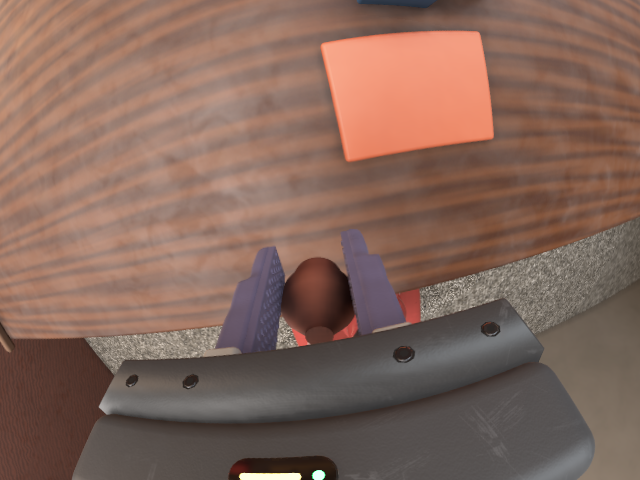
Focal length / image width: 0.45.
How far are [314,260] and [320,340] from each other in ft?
0.14

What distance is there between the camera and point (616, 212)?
0.26 meters

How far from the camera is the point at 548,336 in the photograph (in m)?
1.43

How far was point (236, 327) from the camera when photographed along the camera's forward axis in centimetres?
9.4

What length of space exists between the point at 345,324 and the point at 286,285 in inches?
1.32

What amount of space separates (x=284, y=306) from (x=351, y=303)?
0.101 ft

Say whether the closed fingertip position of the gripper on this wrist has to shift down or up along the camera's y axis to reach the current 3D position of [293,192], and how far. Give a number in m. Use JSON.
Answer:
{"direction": "up", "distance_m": 0.048}

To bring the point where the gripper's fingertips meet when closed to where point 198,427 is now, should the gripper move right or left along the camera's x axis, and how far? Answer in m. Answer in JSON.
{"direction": "left", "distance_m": 0.021}

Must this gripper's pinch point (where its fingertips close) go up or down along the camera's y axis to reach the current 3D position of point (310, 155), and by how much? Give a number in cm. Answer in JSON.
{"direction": "up", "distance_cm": 7.7}

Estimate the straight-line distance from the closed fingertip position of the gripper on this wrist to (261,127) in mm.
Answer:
125

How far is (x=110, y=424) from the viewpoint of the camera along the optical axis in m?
0.05

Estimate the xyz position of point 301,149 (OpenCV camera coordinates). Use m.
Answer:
(-0.015, -0.074, 0.226)

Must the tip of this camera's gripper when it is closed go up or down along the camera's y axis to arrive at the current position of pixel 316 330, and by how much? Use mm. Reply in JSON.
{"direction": "down", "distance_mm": 30}

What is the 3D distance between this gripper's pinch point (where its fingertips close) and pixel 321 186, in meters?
0.10

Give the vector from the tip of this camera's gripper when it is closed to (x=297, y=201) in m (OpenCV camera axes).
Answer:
(-0.015, -0.041, 0.093)

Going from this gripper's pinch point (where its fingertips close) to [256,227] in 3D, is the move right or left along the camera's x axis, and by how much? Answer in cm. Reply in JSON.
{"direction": "left", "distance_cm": 5.3}

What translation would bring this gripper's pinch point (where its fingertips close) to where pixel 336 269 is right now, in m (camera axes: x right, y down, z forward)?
(0.012, 0.006, -0.016)

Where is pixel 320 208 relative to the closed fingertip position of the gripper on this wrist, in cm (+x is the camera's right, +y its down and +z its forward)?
(0.5, -3.5, 9.7)

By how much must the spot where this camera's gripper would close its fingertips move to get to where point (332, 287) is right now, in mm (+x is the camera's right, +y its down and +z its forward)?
(10, 13, -27)

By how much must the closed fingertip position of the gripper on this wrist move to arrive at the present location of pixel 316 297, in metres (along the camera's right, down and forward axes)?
(0.003, 0.017, -0.030)
